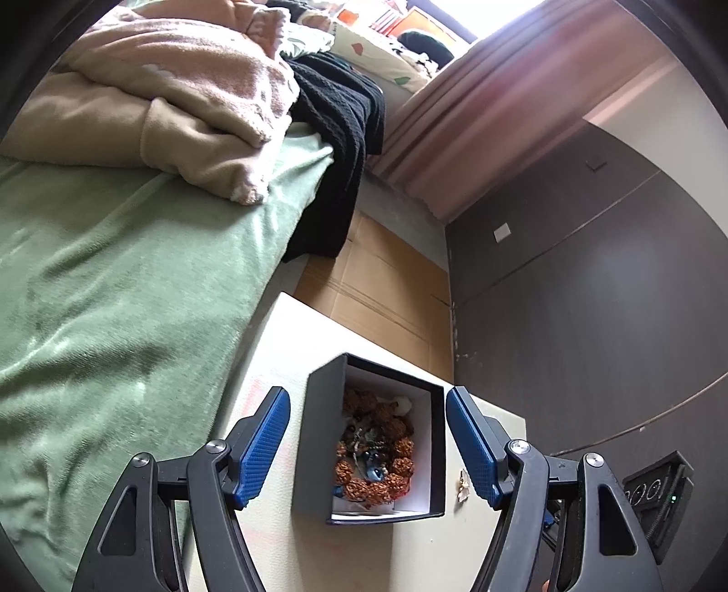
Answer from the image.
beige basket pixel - Not in frame.
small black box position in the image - (319, 437)
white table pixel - (282, 547)
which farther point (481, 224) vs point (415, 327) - Point (481, 224).
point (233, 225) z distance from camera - 246 millimetres.
